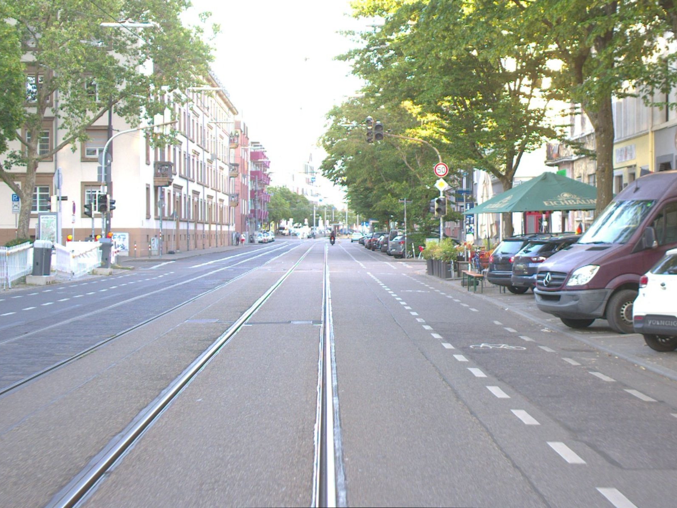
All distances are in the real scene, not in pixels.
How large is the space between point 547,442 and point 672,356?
848cm

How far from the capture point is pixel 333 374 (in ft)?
52.2

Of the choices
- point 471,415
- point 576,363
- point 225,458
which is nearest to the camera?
point 225,458

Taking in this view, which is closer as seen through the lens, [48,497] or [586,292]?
[48,497]

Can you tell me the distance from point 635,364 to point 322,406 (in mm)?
6748

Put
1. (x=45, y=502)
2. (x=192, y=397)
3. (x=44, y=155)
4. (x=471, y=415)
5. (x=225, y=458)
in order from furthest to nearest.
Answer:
(x=44, y=155)
(x=192, y=397)
(x=471, y=415)
(x=225, y=458)
(x=45, y=502)

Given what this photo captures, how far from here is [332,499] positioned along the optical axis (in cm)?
849

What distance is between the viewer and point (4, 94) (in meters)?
46.2

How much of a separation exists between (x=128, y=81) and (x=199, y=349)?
58.4 metres

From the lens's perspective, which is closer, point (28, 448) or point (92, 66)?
point (28, 448)

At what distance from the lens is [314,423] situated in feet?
38.2

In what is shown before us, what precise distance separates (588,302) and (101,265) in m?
35.1

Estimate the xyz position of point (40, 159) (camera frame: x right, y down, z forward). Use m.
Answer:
(-15.83, -4.99, 77.10)

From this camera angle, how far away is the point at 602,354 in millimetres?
19674

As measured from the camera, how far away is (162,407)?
41.5ft

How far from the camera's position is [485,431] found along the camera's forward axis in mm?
11432

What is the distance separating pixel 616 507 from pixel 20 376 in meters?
8.77

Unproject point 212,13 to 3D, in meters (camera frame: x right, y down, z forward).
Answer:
(-6.55, -12.35, 75.13)

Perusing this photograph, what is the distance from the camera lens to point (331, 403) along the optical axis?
42.6 feet

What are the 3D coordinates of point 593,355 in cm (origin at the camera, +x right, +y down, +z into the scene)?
(345, 136, 1963)

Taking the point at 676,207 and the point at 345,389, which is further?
the point at 676,207

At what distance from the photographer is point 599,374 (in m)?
16.7

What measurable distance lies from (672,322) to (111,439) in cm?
977
